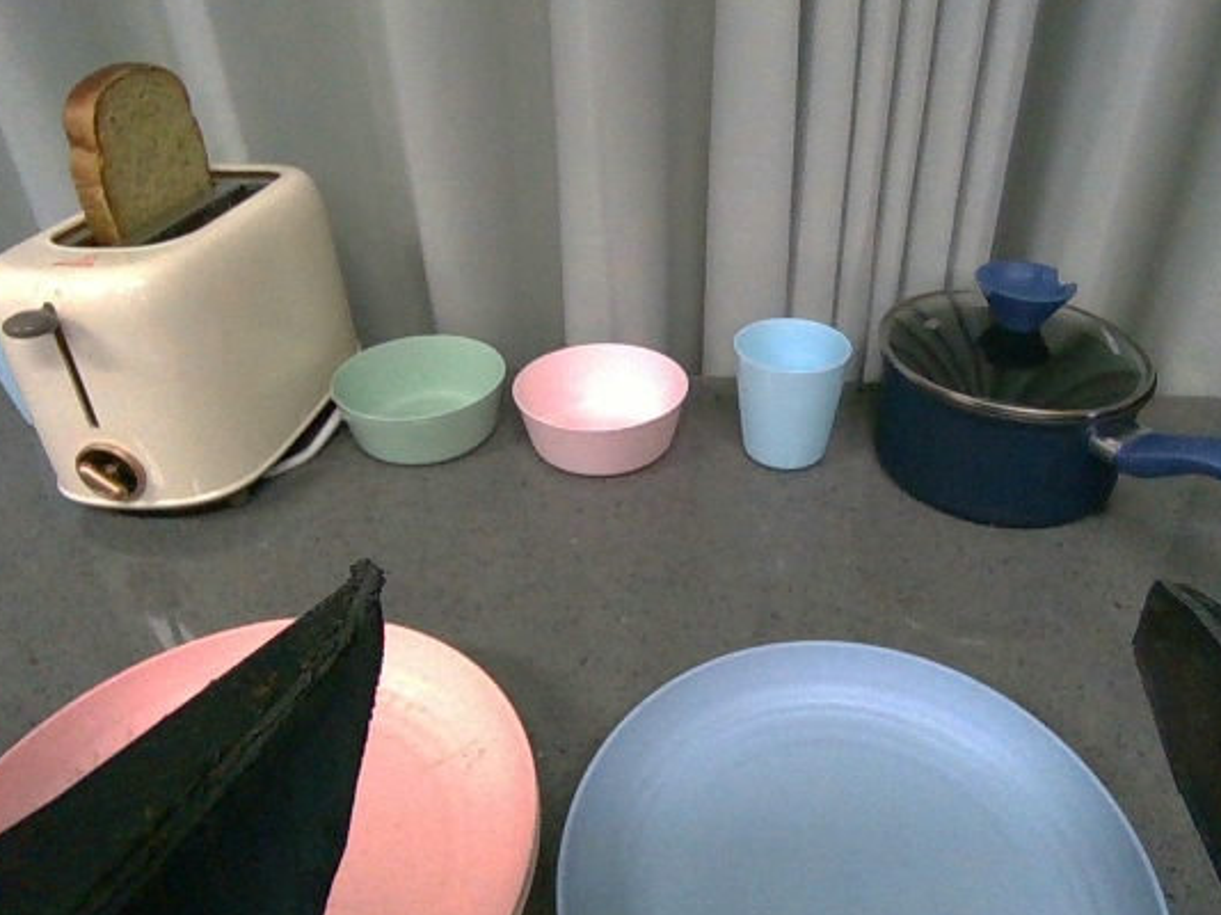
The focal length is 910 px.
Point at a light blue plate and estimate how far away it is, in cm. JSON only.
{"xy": [863, 817], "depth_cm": 38.2}
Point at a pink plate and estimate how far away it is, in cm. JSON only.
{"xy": [442, 756], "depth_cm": 39.9}
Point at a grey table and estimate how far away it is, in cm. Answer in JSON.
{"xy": [636, 552], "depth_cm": 54.2}
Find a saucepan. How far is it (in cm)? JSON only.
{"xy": [1011, 415], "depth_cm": 51.7}
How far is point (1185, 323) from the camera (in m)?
0.699
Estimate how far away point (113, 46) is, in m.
0.652
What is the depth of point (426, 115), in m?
0.623
